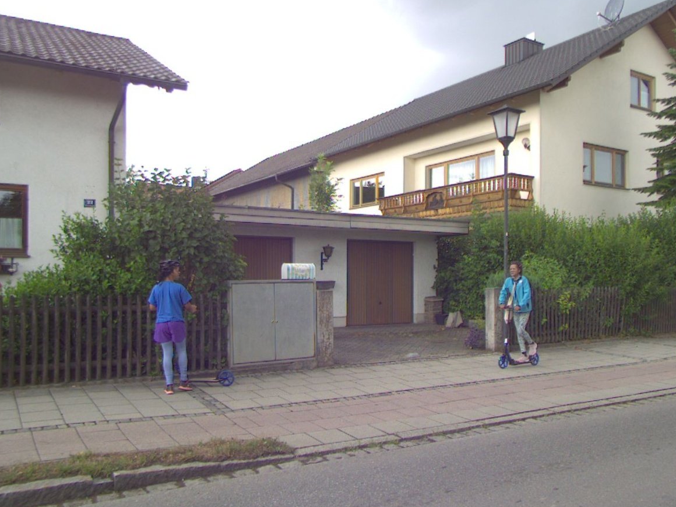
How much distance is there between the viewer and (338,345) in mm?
10677

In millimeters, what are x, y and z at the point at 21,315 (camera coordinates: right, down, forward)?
(-3720, 696, 6497)

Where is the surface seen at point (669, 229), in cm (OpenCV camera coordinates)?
(882, -60, 1593)

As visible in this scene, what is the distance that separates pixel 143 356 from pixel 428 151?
17.7 meters

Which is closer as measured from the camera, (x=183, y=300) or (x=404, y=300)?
(x=183, y=300)

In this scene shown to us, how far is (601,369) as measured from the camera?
8733 mm

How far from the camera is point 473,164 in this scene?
21.1 metres

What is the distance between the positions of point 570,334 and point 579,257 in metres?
2.34

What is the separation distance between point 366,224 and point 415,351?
544 cm

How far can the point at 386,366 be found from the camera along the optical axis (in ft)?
27.3

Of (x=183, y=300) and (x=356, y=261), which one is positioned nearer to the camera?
(x=183, y=300)

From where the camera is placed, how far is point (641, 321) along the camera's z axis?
13.1m

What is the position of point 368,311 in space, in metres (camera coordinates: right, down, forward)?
(0.84, 1.56, 16.16)

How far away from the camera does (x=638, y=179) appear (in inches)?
837

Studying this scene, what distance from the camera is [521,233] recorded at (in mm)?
14883

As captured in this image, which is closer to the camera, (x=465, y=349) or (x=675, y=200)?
(x=465, y=349)

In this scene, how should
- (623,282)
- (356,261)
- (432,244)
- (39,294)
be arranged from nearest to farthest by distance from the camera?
(39,294) < (623,282) < (356,261) < (432,244)

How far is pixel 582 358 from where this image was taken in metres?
9.49

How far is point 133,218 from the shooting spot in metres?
7.47

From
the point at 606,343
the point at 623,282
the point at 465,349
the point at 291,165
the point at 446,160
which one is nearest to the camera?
the point at 465,349

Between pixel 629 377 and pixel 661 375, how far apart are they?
2.16ft

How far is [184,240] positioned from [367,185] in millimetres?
22610

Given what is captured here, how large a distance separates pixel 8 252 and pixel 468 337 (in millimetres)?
8604
